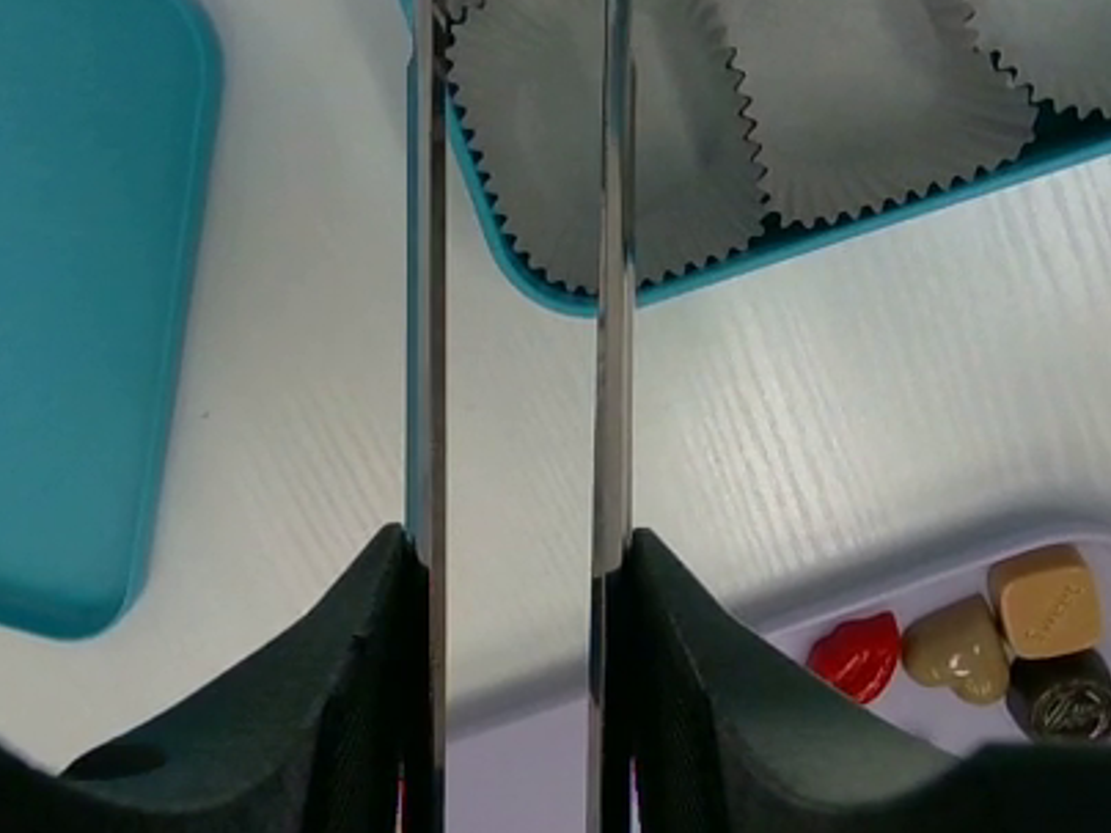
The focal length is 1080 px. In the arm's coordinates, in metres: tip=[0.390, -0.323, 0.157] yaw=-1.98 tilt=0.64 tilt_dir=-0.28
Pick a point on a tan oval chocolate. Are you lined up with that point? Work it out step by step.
Tan oval chocolate: at (1043, 589)
Spot straight below the gripper: (574, 367)
Gap right in the image ≈ 0.121 m
Gap up in the image ≈ -0.053 m
Image right, in the arm's axes = (cos(yaw), sin(yaw)) = (cos(-1.98), sin(-1.98)) = (-0.398, -0.917)
Image up, in the arm's axes = (-sin(yaw), cos(yaw)) = (0.917, -0.398)
Move = gap right * image right + gap up * image up = 0.121 * (-0.398, -0.917) + (-0.053) * (0.917, -0.398) = (-0.097, -0.090) m
Goal = tip + move = (0.390, -0.323) + (-0.097, -0.090) = (0.293, -0.413) m
Distance to move = sqrt((-0.097)^2 + (-0.090)^2) = 0.132 m
Lined up (within 0.02 m)? 0.132 >= 0.02, so no
